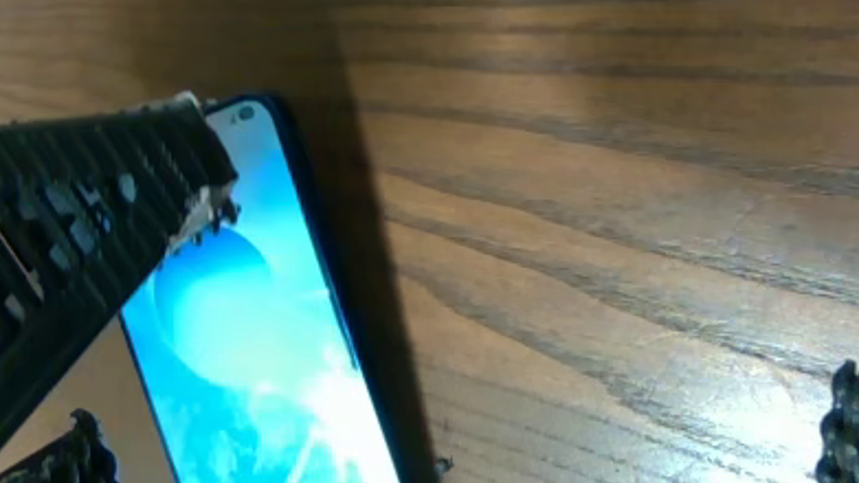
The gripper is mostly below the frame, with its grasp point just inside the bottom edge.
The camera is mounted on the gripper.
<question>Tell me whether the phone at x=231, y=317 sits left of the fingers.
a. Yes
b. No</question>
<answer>a</answer>
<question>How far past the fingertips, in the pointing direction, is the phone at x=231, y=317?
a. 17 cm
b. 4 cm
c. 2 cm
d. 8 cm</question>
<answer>d</answer>
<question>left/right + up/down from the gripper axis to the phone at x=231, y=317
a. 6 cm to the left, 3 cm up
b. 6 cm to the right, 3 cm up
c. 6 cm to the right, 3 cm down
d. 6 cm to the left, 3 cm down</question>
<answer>d</answer>
